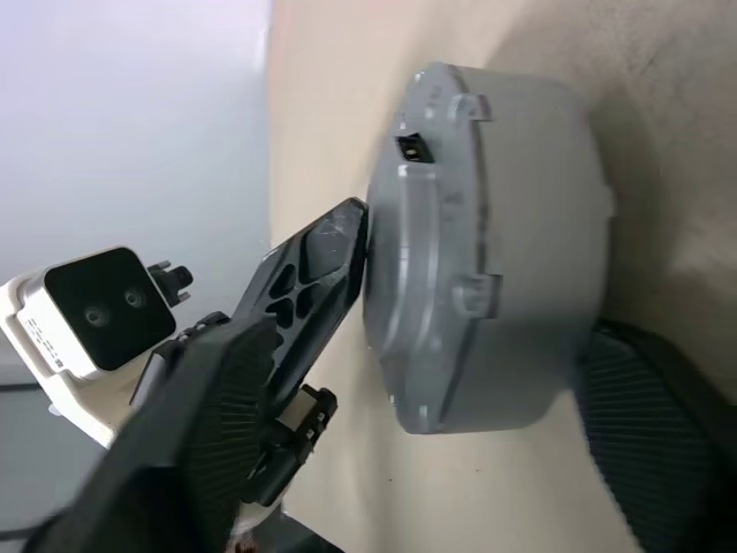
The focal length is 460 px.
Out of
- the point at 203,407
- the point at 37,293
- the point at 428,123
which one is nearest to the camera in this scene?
the point at 203,407

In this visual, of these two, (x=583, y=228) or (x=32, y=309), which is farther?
(x=32, y=309)

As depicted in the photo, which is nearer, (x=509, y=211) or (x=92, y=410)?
(x=509, y=211)

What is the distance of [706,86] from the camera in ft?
0.255

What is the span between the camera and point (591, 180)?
7.9 centimetres

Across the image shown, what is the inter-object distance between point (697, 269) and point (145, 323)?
16.3cm

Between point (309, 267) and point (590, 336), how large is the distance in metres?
0.068

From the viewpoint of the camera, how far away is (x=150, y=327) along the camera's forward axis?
16.5 cm

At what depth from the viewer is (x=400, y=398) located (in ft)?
0.335

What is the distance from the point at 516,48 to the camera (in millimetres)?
127

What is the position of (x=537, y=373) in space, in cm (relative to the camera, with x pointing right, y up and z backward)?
(3.2, -1.8, -8.4)

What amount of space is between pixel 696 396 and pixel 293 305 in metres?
0.087

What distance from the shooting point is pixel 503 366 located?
0.081 m

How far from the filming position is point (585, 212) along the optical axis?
0.253 feet

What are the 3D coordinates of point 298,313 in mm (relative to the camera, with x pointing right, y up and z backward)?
(-17, -9, -121)

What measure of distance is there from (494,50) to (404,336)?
98 mm

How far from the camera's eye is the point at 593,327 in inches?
3.20

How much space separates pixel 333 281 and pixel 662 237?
7.5cm

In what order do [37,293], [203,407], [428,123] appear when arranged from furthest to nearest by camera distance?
[37,293] > [428,123] > [203,407]

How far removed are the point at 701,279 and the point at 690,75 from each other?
1.44 inches

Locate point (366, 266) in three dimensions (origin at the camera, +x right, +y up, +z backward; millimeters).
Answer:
(1, 3, -126)

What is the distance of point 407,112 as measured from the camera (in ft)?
0.354

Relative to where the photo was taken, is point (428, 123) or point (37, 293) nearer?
point (428, 123)
